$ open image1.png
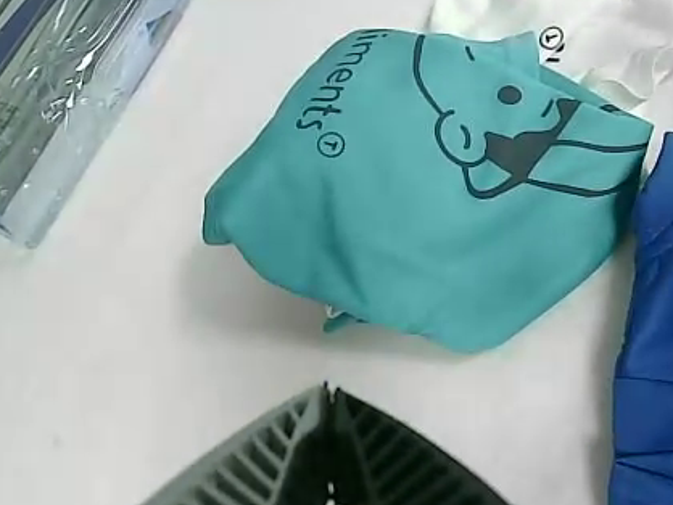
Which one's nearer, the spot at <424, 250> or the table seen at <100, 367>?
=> The spot at <424, 250> is closer to the camera.
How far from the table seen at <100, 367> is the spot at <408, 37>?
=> That's roughly 0.238 m.
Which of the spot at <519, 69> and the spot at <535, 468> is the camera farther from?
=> The spot at <519, 69> is the farther one.
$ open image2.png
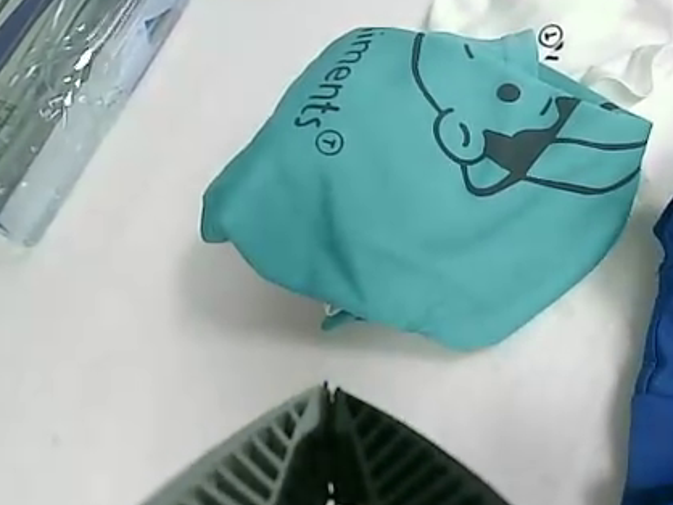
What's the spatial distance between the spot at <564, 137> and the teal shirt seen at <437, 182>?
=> The distance is about 0.057 m.
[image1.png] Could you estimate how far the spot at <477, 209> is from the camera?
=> Roughly 0.305 m.
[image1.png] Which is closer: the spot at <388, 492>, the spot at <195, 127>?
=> It looks like the spot at <388, 492> is nearer.
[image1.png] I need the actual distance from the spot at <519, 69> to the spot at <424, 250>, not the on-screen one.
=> Around 0.097 m.
